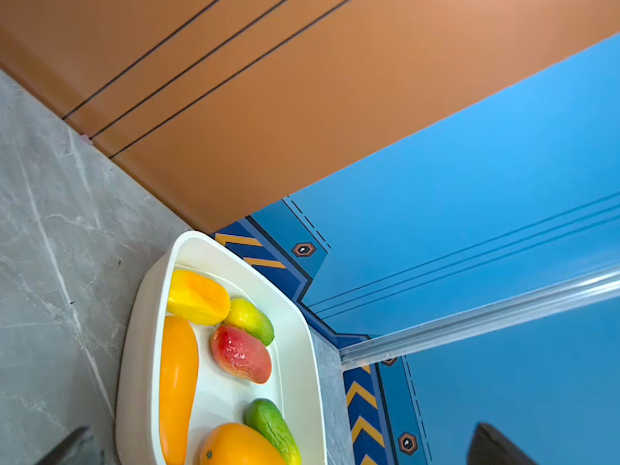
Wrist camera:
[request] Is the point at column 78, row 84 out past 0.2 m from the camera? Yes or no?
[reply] yes
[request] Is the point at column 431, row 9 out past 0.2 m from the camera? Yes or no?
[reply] yes
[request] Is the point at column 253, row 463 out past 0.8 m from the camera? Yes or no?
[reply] no
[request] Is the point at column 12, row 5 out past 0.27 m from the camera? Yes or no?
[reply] yes
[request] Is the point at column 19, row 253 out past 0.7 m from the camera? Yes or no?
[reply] no
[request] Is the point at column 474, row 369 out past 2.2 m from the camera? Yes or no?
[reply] no
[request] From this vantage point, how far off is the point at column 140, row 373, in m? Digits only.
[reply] 0.354
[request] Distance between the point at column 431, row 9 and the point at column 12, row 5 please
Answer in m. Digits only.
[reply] 0.437
